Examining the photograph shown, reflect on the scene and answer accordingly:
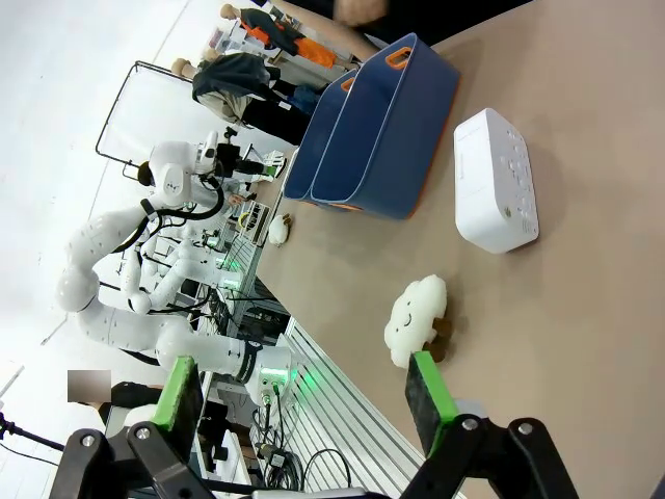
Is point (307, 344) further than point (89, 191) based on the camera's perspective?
No

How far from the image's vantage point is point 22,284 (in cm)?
374.1

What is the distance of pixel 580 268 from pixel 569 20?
1.014 ft

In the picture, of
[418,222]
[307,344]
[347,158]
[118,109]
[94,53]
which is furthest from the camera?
[94,53]

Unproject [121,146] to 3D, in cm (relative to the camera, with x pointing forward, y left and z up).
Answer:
(319.5, 209.2, 109.1)

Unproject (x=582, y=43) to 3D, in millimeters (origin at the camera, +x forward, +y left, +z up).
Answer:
(302, -276, 237)

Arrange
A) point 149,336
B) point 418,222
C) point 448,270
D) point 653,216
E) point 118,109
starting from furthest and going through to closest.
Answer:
point 118,109, point 149,336, point 418,222, point 448,270, point 653,216

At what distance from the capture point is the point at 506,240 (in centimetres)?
31.5

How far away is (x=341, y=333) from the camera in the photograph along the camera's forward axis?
1.943 feet

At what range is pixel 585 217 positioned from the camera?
0.273m

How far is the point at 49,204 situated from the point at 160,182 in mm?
4248

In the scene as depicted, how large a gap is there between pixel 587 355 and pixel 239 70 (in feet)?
10.109

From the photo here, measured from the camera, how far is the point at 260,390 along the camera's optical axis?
1.036 meters

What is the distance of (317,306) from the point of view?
705 millimetres

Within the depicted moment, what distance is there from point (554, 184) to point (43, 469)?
3.932 meters

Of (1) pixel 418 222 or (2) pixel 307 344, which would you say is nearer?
(1) pixel 418 222

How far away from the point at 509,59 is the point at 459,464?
0.497 metres

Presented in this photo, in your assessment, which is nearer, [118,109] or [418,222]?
[418,222]

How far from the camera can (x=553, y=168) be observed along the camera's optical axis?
31.8cm

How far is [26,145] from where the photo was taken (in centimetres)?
334.3

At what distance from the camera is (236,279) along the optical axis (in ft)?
7.430

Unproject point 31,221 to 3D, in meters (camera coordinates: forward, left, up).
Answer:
(3.656, 3.812, 0.440)

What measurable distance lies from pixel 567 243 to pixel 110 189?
4942mm
